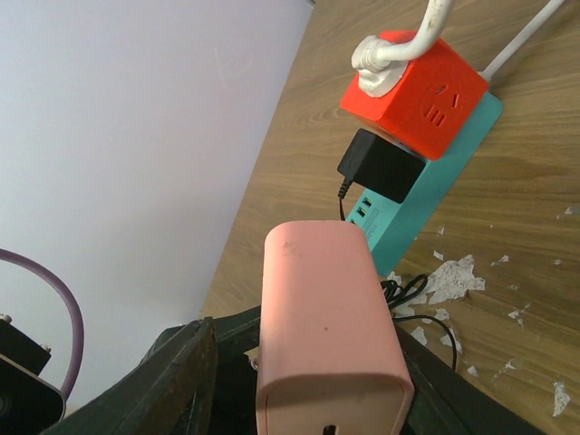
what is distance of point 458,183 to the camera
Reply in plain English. The distance between the lens and point 458,183 is 26.0cm.
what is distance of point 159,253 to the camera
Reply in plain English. The distance between the lens and point 159,253 is 65.6cm.
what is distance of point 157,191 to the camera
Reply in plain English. The distance between the lens and point 157,191 is 64.0cm.
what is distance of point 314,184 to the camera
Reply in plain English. The distance between the lens and point 314,184 is 44.5cm.
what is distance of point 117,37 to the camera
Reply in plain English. The distance between the lens and point 117,37 is 58.0cm.
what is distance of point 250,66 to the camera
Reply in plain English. The distance between the lens and point 250,66 is 68.5cm.
